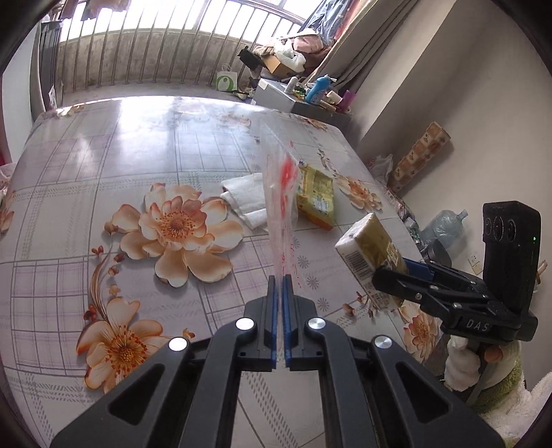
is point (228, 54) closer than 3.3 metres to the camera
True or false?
true
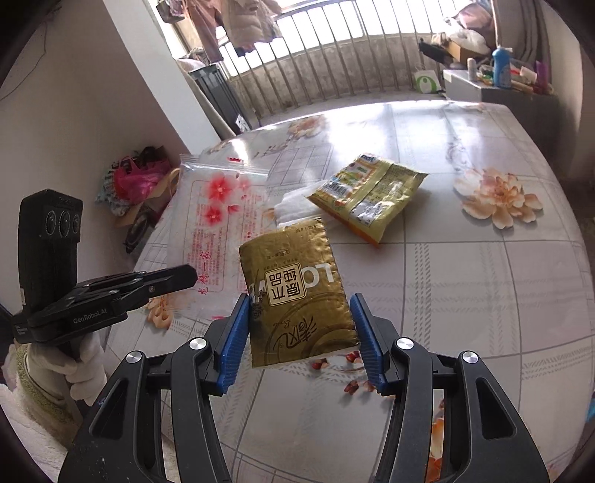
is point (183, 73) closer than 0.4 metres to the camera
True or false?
false
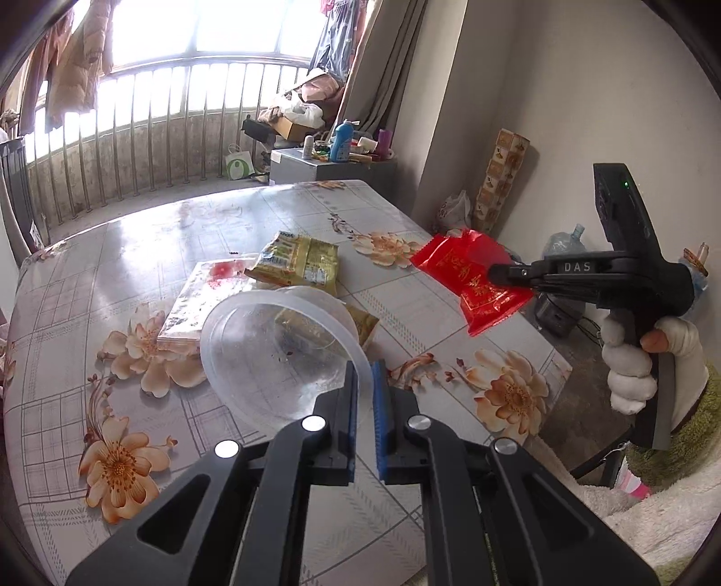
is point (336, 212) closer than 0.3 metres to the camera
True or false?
false
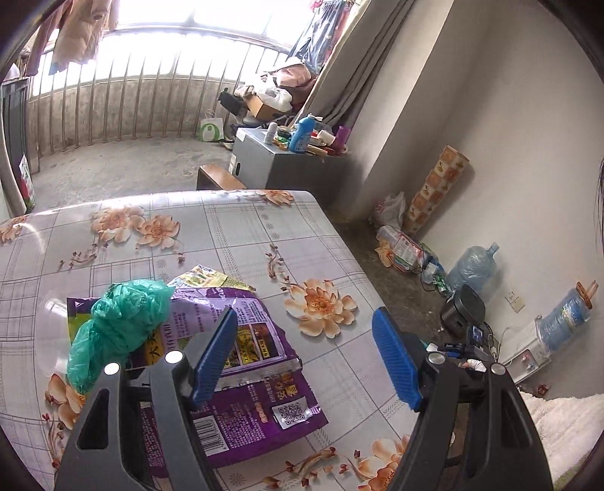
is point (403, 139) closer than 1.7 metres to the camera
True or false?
true
